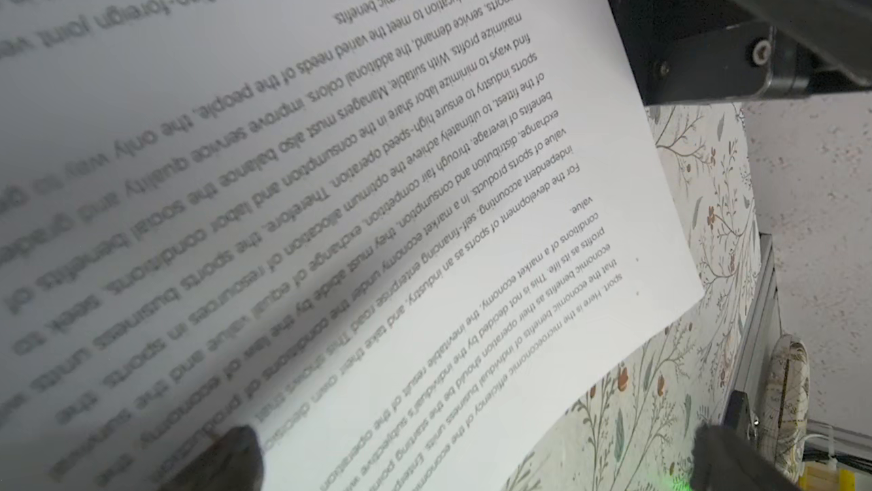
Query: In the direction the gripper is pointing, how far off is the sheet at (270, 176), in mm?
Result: Roughly 32 millimeters.
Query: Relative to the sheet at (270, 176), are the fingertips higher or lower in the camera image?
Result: Lower.
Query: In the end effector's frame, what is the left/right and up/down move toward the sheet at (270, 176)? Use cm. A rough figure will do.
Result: Left: 5 centimeters, then up: 4 centimeters.
